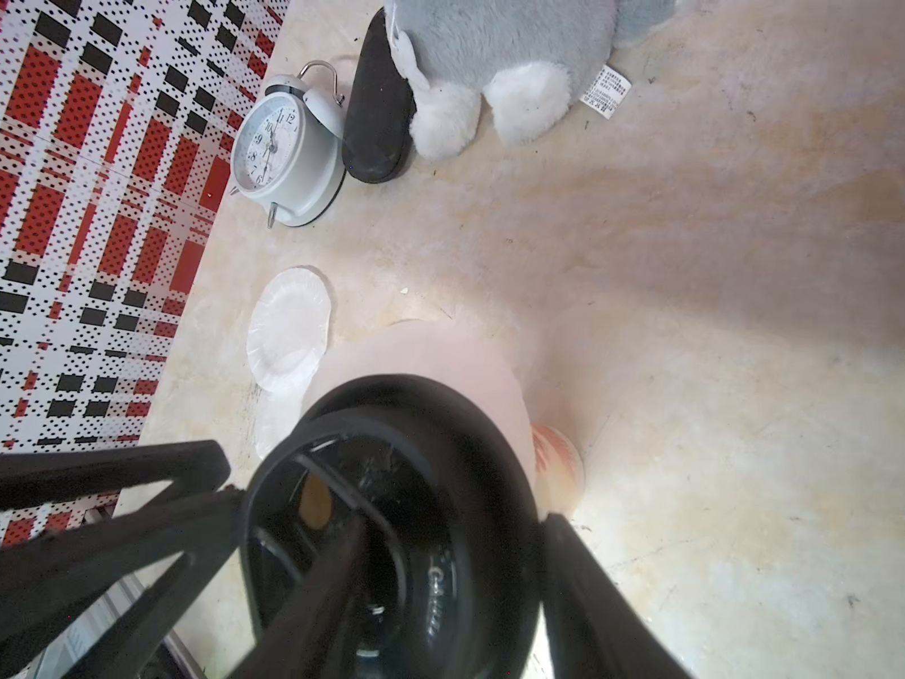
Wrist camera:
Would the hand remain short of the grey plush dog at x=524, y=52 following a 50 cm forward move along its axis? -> No.
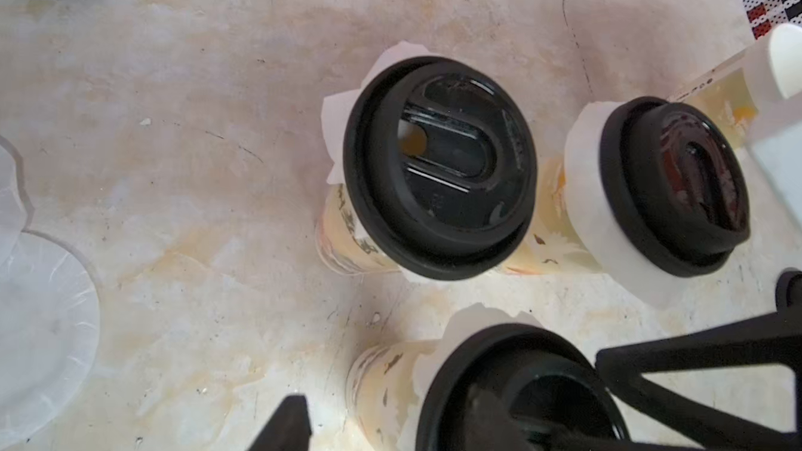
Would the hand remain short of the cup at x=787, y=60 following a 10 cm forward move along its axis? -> Yes.
